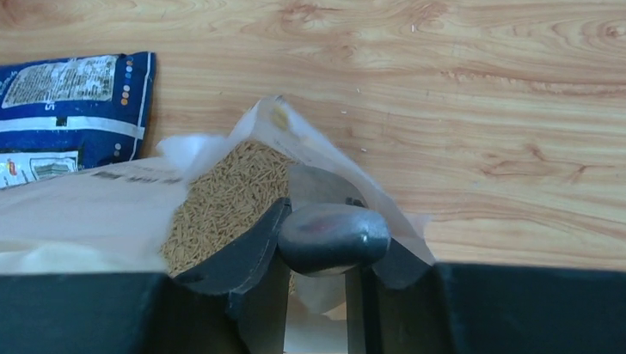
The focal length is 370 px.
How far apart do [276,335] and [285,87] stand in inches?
10.74

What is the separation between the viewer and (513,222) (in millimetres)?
315

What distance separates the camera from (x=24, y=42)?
0.381 meters

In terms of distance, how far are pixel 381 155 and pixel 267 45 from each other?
151mm

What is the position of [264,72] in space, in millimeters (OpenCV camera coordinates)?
(-46, -99, 348)

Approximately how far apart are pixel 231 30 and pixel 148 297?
36.0 cm

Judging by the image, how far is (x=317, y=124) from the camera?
33.9cm

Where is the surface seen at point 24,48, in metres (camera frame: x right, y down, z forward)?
(-0.302, -0.135, 0.380)

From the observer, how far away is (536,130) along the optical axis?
0.317 meters

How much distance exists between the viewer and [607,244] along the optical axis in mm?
306

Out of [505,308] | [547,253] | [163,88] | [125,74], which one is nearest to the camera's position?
[505,308]

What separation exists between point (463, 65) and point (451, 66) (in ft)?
0.035

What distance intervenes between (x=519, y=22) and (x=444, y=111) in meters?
0.105

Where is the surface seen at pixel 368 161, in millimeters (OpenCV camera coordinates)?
(50, -14, 332)

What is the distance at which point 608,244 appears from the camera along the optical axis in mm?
306

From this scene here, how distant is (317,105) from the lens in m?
0.340

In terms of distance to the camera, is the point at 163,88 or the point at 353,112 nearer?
the point at 353,112

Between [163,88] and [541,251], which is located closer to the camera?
[541,251]

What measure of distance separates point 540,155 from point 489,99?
6.5 centimetres

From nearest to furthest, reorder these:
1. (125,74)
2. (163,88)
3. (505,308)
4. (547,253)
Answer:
1. (505,308)
2. (547,253)
3. (125,74)
4. (163,88)

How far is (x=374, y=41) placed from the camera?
33.7cm

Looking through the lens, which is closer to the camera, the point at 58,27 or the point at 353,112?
the point at 353,112

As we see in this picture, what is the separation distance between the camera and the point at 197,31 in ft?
1.176
